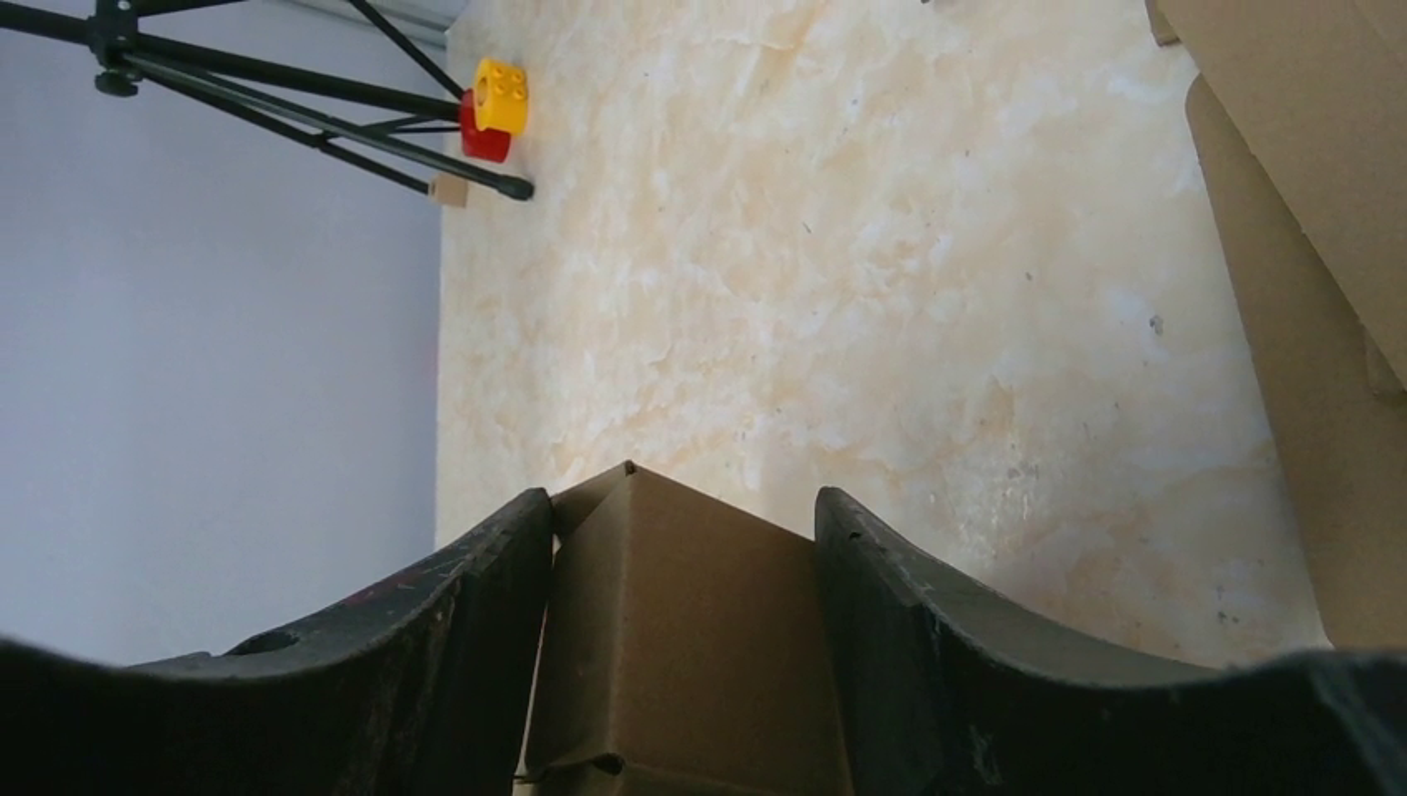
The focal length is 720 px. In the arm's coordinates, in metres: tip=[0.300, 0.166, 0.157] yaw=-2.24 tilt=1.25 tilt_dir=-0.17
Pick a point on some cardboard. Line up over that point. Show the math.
Cardboard: pixel (1341, 430)
Spot straight below the gripper: (684, 501)
Error right in the picture ≈ 0.076 m
Error up in the picture ≈ 0.017 m
Picture right, in the arm's axes = (cos(yaw), sin(yaw)) = (cos(-2.24), sin(-2.24)) = (-0.620, -0.784)
Picture up, in the arm's axes = (-sin(yaw), cos(yaw)) = (0.784, -0.620)
Move = error right · picture right + error up · picture up = 0.076 · (-0.620, -0.784) + 0.017 · (0.784, -0.620) = (-0.034, -0.070) m
Target = tip + move = (0.300, 0.166) + (-0.034, -0.070) = (0.266, 0.096) m
Length of the move = √((-0.034)² + (-0.070)²) = 0.078 m
Lined up already (within 0.02 m)? 0.078 ≥ 0.02, so no
